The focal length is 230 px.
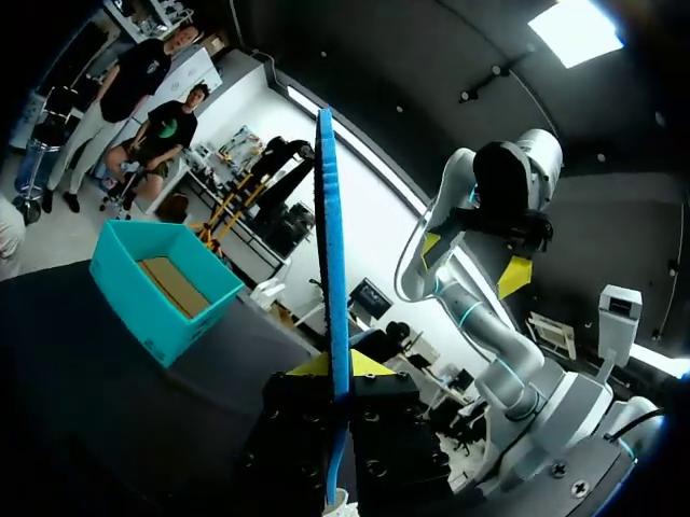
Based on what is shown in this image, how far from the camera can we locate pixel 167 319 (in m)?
0.30

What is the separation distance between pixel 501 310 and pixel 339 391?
179.82 inches

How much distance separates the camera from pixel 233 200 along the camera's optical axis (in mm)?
2488

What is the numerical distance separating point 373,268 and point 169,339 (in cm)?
312.3

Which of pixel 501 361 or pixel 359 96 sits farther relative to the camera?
pixel 359 96

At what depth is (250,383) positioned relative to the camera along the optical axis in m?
0.50

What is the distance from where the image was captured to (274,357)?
713 millimetres

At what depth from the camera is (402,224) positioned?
3340mm

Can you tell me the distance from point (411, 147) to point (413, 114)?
19.46 inches

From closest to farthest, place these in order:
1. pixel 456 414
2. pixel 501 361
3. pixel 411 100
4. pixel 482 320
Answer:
pixel 501 361
pixel 482 320
pixel 411 100
pixel 456 414

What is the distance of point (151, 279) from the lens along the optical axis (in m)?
0.47

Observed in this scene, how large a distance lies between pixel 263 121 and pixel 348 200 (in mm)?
1874

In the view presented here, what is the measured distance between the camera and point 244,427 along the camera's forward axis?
13.85 inches

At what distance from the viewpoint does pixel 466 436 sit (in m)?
2.88

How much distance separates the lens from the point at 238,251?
3.02 metres

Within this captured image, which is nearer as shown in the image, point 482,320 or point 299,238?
point 482,320

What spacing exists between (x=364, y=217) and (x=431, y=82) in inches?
82.49

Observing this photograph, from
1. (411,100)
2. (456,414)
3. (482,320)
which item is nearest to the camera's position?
(482,320)

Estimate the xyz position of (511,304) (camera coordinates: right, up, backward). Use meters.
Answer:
(3.237, -0.777, -3.464)

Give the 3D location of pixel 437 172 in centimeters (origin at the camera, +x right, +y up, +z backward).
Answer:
(137.6, 133.7, -295.4)

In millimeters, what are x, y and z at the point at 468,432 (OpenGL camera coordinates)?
(2320, -3129, -2871)

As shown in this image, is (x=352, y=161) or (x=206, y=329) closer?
(x=206, y=329)

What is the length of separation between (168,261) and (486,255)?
3.94m
